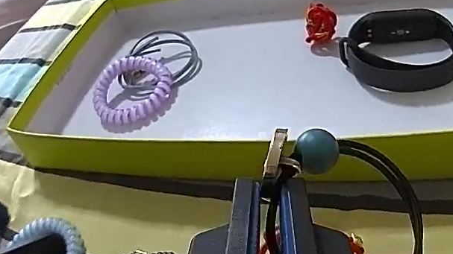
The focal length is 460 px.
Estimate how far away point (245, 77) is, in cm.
27.8
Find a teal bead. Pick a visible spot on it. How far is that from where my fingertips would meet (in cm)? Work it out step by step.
Where the fingertips would meet: at (268, 204), depth ≈ 12.9 cm
Teal bead: at (317, 149), depth ≈ 13.2 cm
Forward = object depth - fingertip depth = 13.2 - 12.9 = 0.3 cm
Right of the fingertips ≈ 1.4 cm
Down from the fingertips ≈ -1.6 cm
Total distance = √(forward² + right² + down²) = √(0.3² + 1.4² + (-1.6)²) = 2.1 cm
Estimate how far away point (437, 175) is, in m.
0.187
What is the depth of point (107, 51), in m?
0.346
